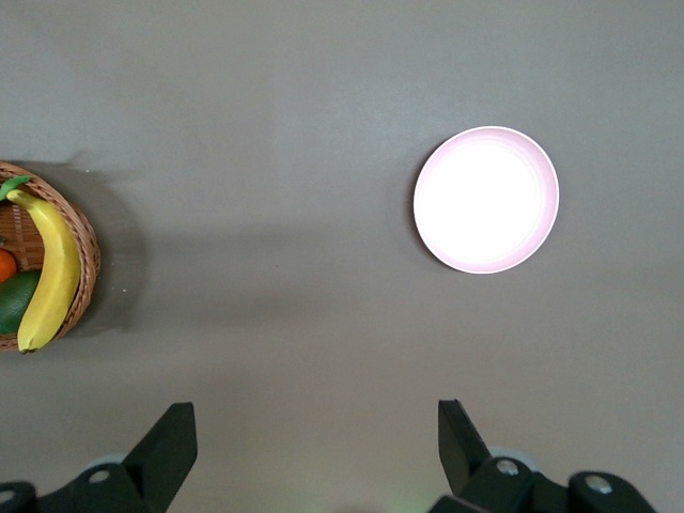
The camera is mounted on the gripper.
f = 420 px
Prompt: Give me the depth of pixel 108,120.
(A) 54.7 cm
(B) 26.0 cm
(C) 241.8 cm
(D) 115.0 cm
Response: A

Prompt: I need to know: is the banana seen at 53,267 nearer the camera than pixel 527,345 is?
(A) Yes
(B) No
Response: A

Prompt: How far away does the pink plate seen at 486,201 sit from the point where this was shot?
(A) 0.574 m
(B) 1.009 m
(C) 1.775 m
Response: A

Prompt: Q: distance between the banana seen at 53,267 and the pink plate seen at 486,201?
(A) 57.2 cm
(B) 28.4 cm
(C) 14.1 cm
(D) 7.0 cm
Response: A

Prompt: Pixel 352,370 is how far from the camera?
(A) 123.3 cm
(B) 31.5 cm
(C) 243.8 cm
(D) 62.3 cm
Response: D

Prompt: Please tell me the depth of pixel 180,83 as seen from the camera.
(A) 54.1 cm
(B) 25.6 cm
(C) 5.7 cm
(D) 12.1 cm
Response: A

